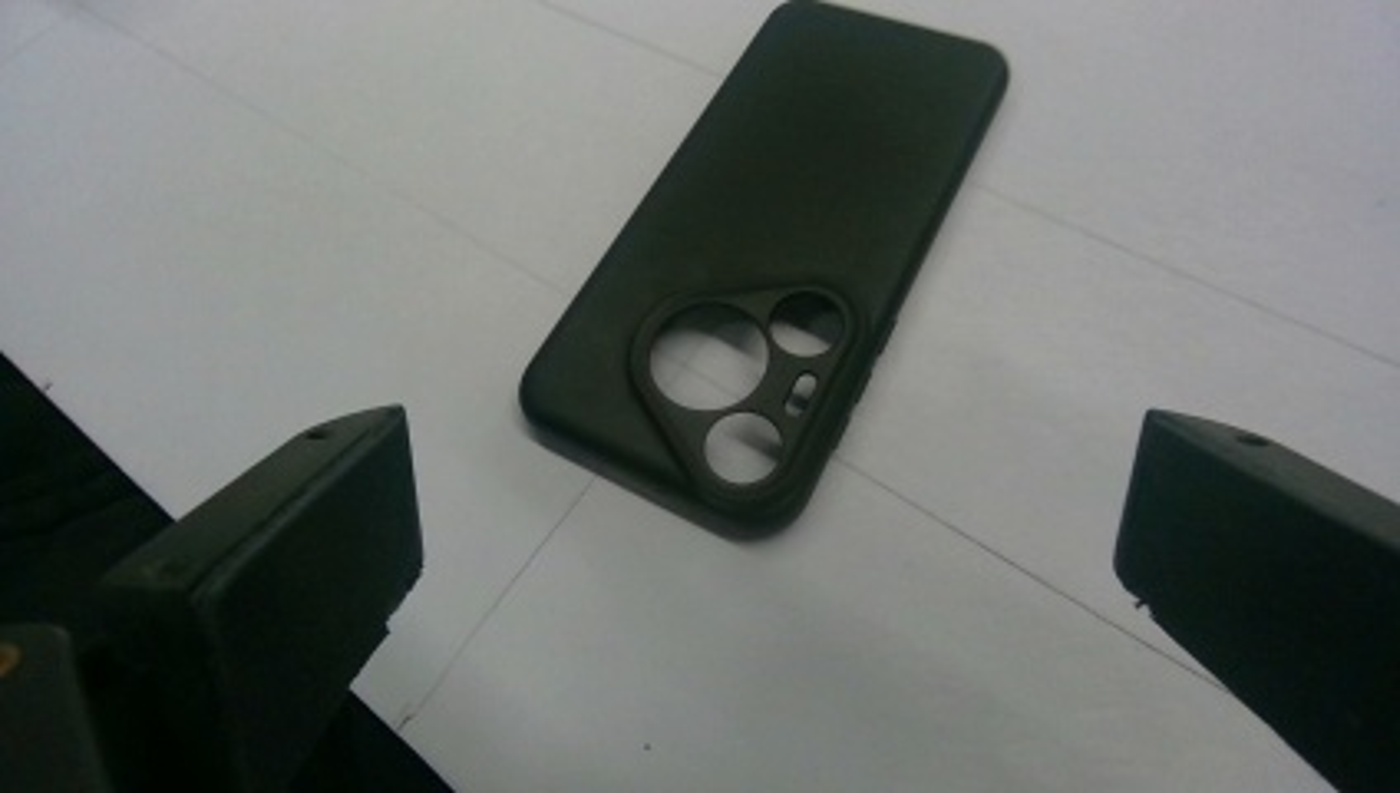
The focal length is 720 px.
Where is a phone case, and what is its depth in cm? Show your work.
Pixel: (698, 371)
Edges: (651, 188), (896, 311)
Span in pixels = √((896 − 651)² + (311 − 188)²) = 274 px
Real span ≈ 7.7 cm
Depth = focal length × real span / span in pixels = 720 × 7.7 / 274 = 20.2 cm
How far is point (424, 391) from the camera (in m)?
0.197
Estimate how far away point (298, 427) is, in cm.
19.6
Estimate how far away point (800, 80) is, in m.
0.218
